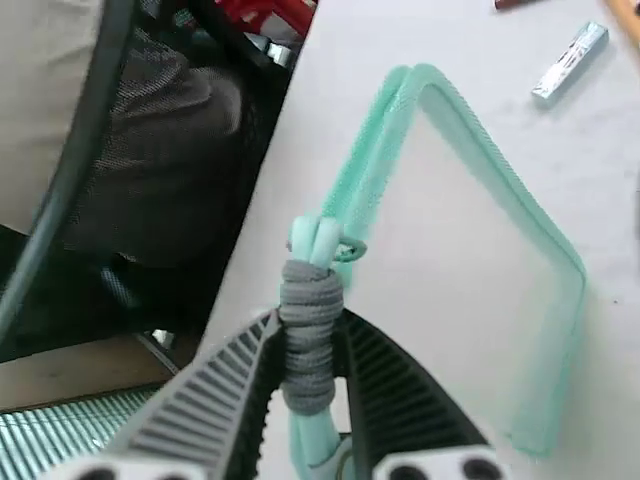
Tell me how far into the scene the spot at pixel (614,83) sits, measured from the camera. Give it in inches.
Around 12.2 in
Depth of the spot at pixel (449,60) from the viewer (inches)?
Around 15.3 in
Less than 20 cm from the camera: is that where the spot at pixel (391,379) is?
Yes
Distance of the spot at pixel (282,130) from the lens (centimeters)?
Around 50.3 cm
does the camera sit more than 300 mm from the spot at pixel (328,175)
Yes
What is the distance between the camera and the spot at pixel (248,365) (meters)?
Around 0.103 m
